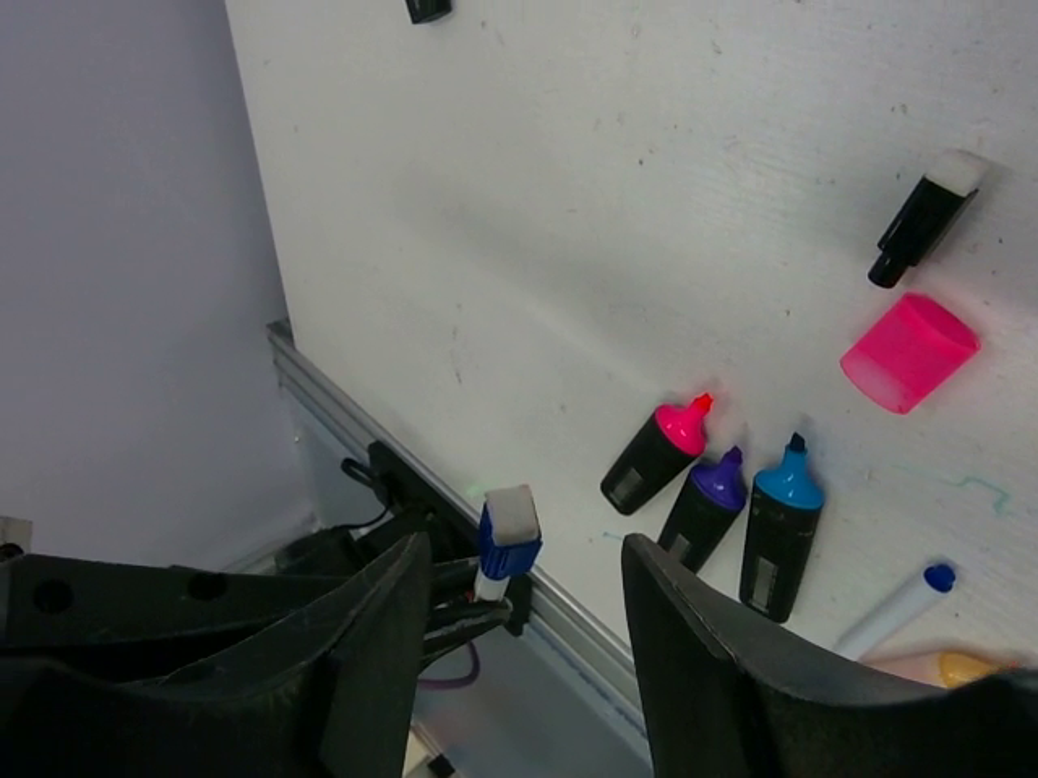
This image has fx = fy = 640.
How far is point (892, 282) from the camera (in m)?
0.19
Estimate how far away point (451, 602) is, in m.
0.18
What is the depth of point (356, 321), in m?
0.50
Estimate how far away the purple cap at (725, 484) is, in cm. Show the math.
Actual size ≈ 2.3 cm
Opposite edges: (715, 464), (739, 511)
Apparent size = √((739 - 715)² + (511 - 464)²) = 53 px
Depth = focal length × actual size / apparent size = 640 × 2.3 / 53 = 27.8 cm
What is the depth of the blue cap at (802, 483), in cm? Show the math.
Actual size ≈ 2.1 cm
Opposite edges: (781, 463), (822, 501)
Apparent size = √((822 - 781)² + (501 - 463)²) = 56 px
Depth = focal length × actual size / apparent size = 640 × 2.1 / 56 = 24.0 cm
